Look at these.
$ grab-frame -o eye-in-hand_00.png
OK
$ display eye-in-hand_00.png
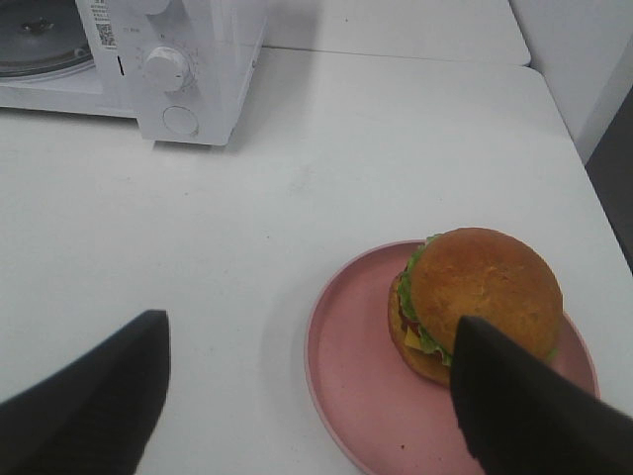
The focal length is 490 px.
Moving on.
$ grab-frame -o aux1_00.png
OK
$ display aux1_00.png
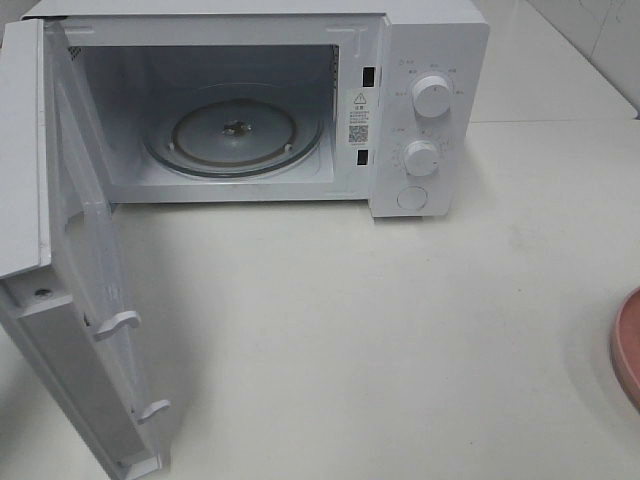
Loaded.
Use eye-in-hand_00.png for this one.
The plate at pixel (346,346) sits 380 mm from the camera.
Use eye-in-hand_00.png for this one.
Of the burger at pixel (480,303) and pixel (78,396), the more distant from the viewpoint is the burger at pixel (480,303).
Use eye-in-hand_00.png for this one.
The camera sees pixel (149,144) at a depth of 547 mm.
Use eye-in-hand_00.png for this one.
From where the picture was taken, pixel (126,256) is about 442 mm away.
